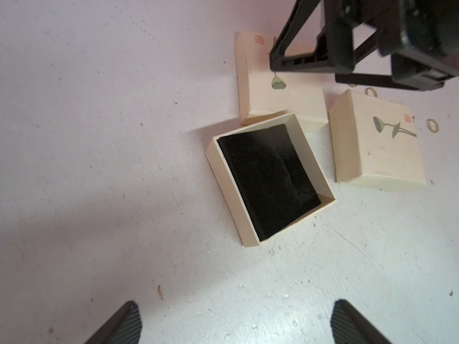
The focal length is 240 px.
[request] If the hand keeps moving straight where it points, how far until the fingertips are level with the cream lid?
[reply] Projected onto the approach axis, the distance from the fingertips to the cream lid comes to 16.6 cm.
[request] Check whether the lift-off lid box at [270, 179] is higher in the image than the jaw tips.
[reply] Yes.
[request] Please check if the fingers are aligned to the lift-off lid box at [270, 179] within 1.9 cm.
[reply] No.
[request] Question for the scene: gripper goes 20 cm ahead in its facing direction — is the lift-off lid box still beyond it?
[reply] No.
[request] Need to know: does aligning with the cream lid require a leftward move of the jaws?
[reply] No.
